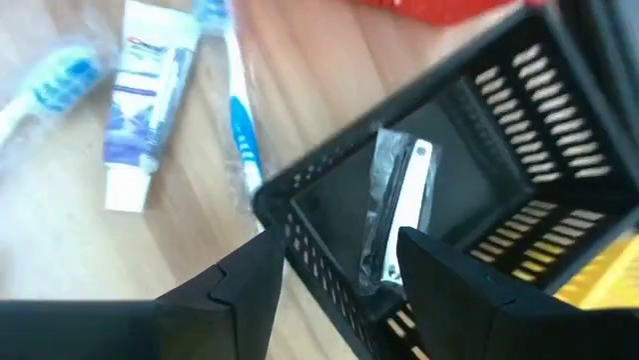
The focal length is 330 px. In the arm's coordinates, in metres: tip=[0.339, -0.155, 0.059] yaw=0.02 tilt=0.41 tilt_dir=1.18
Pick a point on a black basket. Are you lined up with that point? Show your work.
Black basket: pixel (299, 200)
Spot straight below the gripper: (315, 217)
Gap right in the image: about -0.010 m
Gap up in the image: about 0.009 m
Image right, in the arm's axes = (cos(yaw), sin(yaw)) = (cos(0.02), sin(0.02)) = (1.000, 0.020)
Image up, in the arm's axes = (-sin(yaw), cos(yaw)) = (-0.020, 1.000)
Move = gap right * image right + gap up * image up = -0.010 * (1.000, 0.020) + 0.009 * (-0.020, 1.000) = (-0.010, 0.009) m
New position = tip + move = (0.339, -0.155) + (-0.010, 0.009) = (0.329, -0.146) m
Distance to move = sqrt((-0.010)^2 + 0.009^2) = 0.013 m
Lined up (within 0.02 m)? 0.013 < 0.02, so yes
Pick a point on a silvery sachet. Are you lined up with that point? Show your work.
Silvery sachet: pixel (396, 209)
Spot straight below the gripper: (315, 217)
Gap right in the image: about 0.042 m
Gap up in the image: about 0.004 m
Image right, in the arm's axes = (cos(yaw), sin(yaw)) = (cos(0.02), sin(0.02)) = (1.000, 0.020)
Image up, in the arm's axes = (-sin(yaw), cos(yaw)) = (-0.020, 1.000)
Move = gap right * image right + gap up * image up = 0.042 * (1.000, 0.020) + 0.004 * (-0.020, 1.000) = (0.042, 0.005) m
New position = tip + move = (0.339, -0.155) + (0.042, 0.005) = (0.381, -0.150) m
Distance to move = sqrt(0.042^2 + 0.005^2) = 0.042 m
Lined up (within 0.02 m)? 0.042 >= 0.02, so no
